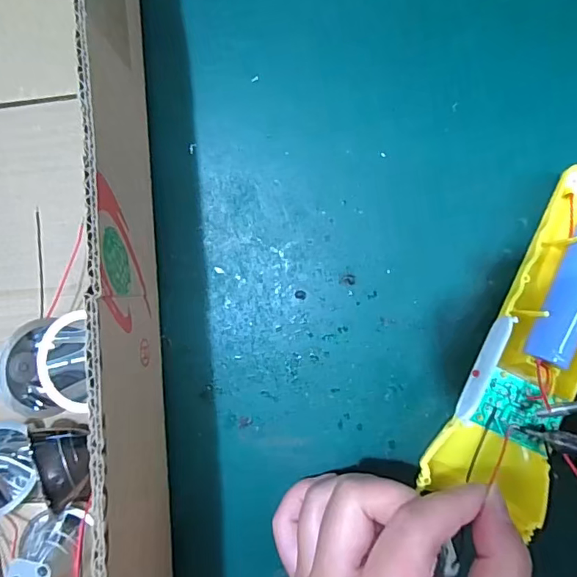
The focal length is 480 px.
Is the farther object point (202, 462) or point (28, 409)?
point (202, 462)

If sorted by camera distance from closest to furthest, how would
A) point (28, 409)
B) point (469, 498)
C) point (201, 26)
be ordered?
point (469, 498) → point (28, 409) → point (201, 26)

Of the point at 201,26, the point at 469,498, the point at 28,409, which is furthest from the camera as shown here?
the point at 201,26

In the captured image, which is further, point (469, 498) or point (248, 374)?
point (248, 374)

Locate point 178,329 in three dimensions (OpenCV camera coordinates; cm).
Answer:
(-5.7, 2.1, 25.0)

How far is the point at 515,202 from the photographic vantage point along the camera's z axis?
23.5cm

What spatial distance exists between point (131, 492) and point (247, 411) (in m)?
0.070

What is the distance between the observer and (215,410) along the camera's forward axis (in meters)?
0.250

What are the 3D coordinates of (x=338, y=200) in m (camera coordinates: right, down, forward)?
(0.025, -0.046, 0.243)

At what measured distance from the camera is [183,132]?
0.249 m

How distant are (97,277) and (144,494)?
0.099 metres

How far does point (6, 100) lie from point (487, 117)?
0.809ft

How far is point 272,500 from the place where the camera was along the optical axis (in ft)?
0.810

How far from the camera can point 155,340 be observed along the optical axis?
24.0cm

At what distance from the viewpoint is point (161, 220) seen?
0.820ft

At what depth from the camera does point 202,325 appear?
0.819 ft

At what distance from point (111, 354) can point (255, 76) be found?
0.520 ft

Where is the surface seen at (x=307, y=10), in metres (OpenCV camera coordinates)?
(0.010, -0.146, 0.241)

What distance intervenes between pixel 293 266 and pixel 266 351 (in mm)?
46

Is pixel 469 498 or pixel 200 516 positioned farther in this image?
pixel 200 516

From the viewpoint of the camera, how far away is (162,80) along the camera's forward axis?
24.8 centimetres

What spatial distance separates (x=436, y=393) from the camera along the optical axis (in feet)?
0.783

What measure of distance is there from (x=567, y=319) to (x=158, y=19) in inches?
9.76
